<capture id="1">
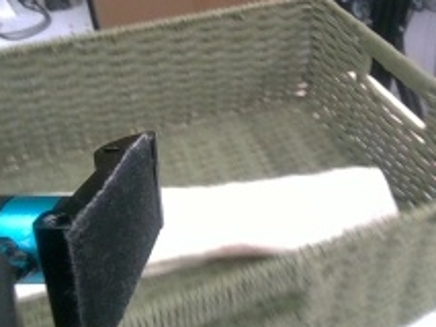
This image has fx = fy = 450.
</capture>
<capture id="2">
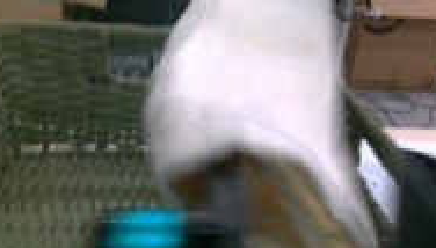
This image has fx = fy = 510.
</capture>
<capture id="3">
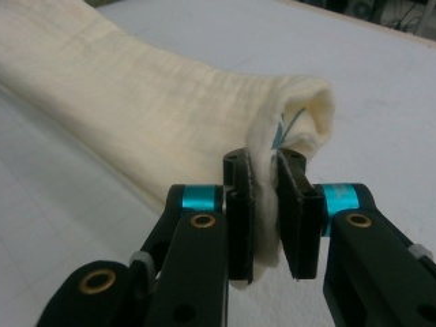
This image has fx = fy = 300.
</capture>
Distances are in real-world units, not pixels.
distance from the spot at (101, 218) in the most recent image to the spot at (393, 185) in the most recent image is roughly 18.7 centimetres
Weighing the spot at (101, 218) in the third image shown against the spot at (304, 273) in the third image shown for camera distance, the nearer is the spot at (304, 273) in the third image shown.
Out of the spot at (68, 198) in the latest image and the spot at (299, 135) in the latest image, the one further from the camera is the spot at (68, 198) in the latest image.
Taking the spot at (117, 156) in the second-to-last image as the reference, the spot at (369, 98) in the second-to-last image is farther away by 207.0 centimetres.
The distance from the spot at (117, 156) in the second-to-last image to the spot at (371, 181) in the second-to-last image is 24.6 centimetres.
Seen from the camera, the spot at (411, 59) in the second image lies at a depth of 262.7 centimetres.
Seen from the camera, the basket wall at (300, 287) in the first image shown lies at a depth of 21.0 centimetres.
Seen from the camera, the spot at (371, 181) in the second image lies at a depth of 31.5 centimetres.
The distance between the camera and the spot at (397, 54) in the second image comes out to 260.2 centimetres.
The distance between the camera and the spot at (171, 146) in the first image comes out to 43.0 centimetres.
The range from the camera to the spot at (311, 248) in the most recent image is 7.6 centimetres.
